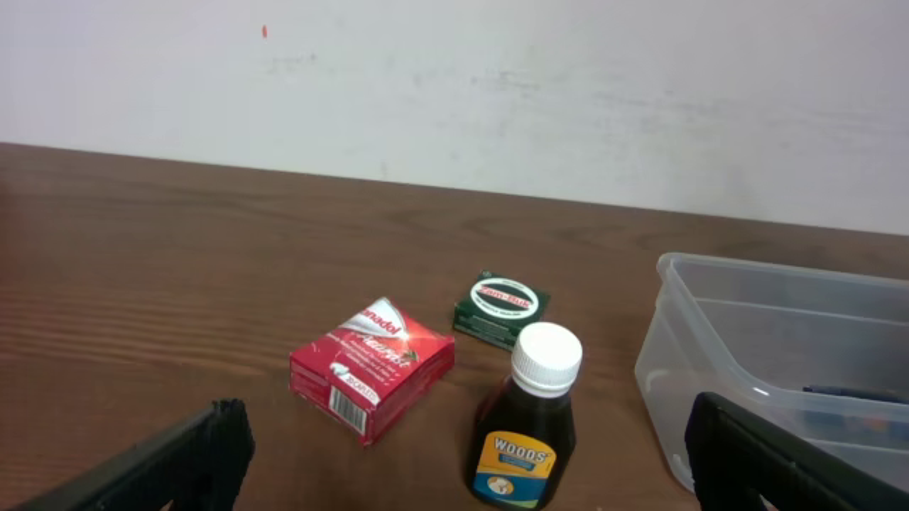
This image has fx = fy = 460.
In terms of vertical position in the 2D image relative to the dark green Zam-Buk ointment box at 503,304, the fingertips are further down.
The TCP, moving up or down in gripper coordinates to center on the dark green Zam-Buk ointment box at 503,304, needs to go 12.6 centimeters down.
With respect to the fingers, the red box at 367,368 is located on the left.
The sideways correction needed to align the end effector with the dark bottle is 3.1 centimeters right.
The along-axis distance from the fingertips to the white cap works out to 9.3 centimeters.
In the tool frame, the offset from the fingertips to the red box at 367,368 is 5.6 centimeters left, 11.4 centimeters down and 15.2 centimeters forward.
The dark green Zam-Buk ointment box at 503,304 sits 27.9 centimeters from the gripper's fingertips.
